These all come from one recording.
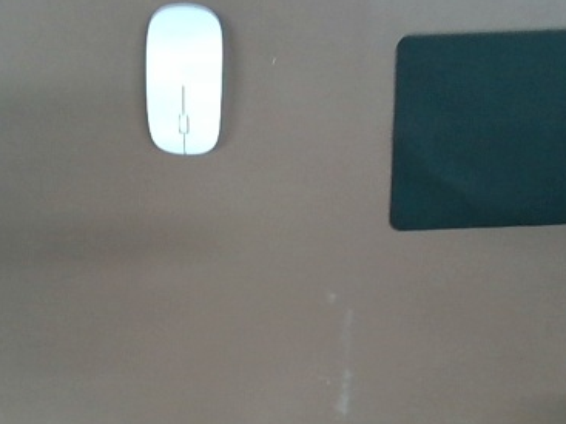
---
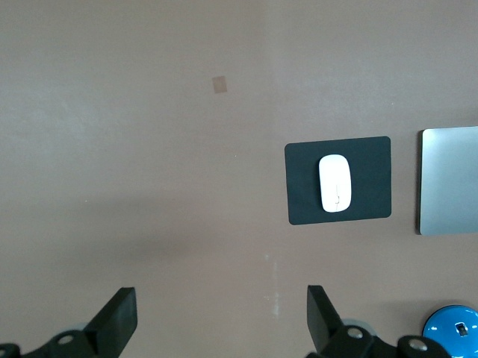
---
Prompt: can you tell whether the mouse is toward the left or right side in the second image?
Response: right

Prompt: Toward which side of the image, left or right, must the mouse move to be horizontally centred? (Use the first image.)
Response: right

